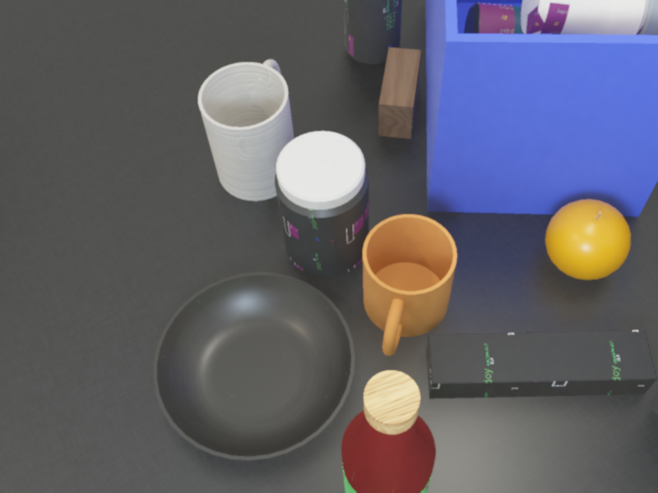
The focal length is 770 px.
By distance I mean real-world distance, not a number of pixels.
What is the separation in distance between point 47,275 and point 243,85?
0.850 ft

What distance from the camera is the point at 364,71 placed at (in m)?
0.850

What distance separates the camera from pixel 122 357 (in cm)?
68.2

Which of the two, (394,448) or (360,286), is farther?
(360,286)

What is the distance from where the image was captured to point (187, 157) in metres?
0.798

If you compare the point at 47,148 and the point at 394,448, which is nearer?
the point at 394,448

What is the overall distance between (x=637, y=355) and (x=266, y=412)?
1.009ft

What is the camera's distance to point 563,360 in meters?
0.625

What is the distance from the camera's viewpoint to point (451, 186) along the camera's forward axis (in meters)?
0.712

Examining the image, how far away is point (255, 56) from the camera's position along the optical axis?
0.870 m

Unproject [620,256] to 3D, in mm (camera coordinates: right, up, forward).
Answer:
(249, -9, 660)

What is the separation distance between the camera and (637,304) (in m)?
0.687

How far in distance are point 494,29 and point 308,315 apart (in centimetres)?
30.7

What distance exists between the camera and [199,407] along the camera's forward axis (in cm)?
64.5

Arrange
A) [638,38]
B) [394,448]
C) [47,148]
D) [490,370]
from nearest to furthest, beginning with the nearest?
[394,448] → [638,38] → [490,370] → [47,148]

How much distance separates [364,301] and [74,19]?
0.515 metres

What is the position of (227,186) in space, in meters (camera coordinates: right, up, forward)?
(-0.100, 0.060, 0.762)
